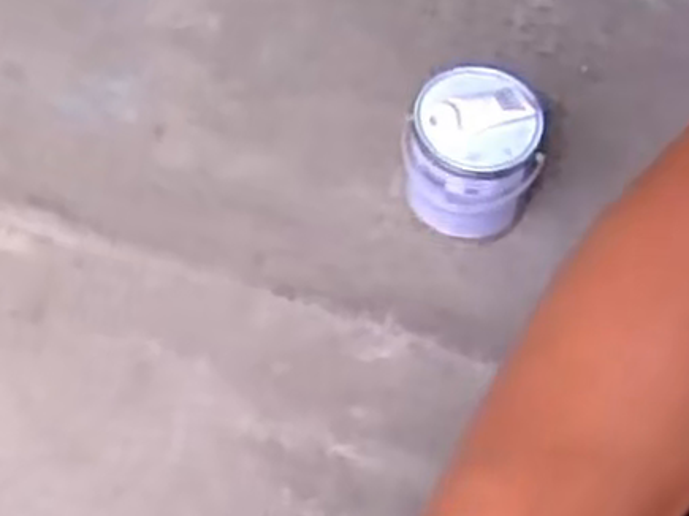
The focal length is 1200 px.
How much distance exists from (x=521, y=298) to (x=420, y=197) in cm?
18.8

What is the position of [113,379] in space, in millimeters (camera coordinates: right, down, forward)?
(-276, 144, 1502)

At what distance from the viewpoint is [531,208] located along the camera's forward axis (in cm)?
158.5

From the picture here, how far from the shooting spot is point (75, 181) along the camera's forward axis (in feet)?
5.35

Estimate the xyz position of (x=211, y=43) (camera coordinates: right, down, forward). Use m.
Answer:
(-0.192, -0.311, 1.746)

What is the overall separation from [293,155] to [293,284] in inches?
8.97

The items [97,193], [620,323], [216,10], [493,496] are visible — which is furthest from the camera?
[216,10]

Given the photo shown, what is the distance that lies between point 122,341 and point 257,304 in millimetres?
170

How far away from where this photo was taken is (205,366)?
1498mm

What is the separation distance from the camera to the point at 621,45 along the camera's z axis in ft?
6.30

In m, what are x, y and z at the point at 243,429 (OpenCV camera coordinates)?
(-0.117, 0.200, 1.453)

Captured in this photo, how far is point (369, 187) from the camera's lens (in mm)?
1604

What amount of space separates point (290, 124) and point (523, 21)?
16.16 inches

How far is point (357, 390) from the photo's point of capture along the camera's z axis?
1460 millimetres

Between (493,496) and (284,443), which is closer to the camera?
(493,496)

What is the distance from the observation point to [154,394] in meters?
1.49

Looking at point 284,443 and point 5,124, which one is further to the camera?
point 5,124

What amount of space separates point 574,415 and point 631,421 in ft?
0.06

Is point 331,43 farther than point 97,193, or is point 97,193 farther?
point 331,43

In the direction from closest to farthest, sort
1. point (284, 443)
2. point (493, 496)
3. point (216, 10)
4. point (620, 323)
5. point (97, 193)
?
1. point (493, 496)
2. point (620, 323)
3. point (284, 443)
4. point (97, 193)
5. point (216, 10)

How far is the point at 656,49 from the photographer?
193.2 centimetres

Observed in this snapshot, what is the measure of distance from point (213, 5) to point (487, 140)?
0.56m

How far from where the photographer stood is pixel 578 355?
353 millimetres
